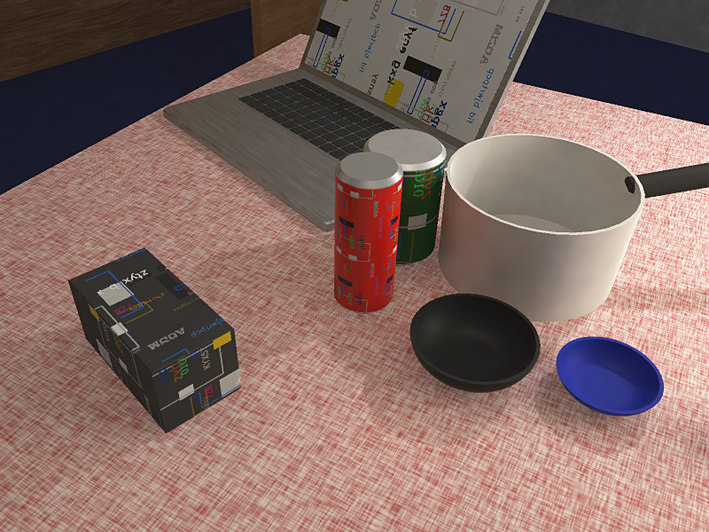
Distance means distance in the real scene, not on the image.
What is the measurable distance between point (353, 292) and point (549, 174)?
250 millimetres

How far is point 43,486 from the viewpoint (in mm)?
441

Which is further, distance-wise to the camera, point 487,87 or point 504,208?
point 487,87

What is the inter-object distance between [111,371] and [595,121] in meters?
0.692

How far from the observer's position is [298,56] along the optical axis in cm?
104.8

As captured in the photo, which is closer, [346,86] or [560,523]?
[560,523]

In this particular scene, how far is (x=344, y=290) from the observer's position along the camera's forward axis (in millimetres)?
569

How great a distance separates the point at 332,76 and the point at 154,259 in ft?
1.634

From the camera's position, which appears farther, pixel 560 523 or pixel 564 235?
pixel 564 235

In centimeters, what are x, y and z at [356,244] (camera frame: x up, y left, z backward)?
(1.7, -0.2, -53.2)

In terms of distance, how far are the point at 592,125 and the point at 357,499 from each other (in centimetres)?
64.2

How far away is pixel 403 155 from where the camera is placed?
0.580 m

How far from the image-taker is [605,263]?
554 mm

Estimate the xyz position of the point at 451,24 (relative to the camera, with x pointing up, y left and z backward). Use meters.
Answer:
(0.293, -0.118, -0.808)

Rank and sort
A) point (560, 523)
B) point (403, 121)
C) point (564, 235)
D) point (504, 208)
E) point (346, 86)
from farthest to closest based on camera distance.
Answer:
point (346, 86) > point (403, 121) > point (504, 208) > point (564, 235) > point (560, 523)

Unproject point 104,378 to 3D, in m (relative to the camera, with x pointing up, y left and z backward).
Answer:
(-0.087, 0.194, -0.516)

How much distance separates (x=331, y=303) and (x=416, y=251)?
98 millimetres

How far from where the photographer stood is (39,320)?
565 millimetres

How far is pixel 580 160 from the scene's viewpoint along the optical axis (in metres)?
0.645

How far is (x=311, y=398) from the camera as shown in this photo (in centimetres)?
50.6

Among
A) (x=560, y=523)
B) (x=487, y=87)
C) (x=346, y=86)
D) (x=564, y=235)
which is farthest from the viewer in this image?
(x=346, y=86)

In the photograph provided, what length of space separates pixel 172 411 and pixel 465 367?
0.226 m

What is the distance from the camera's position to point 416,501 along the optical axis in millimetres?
440
